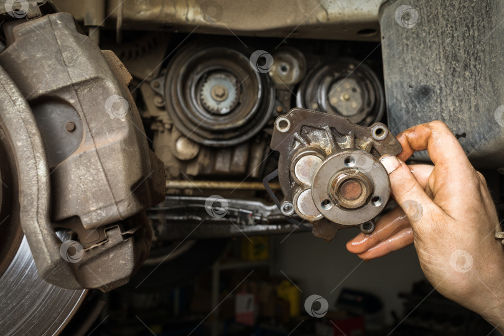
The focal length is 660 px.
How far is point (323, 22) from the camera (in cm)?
75.6
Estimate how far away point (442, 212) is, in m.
0.546
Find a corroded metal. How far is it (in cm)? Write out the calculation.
Position in the image: (332, 168)
Endpoints: (282, 116), (376, 215)
Size in the image = sqrt((376 - 282)^2 + (215 - 116)^2) = 137 px
Actual size: about 12.0 cm
Depth = focal length * actual size / size in the image = 660 * 12.0 / 137 = 57.8 cm
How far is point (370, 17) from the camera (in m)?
0.751
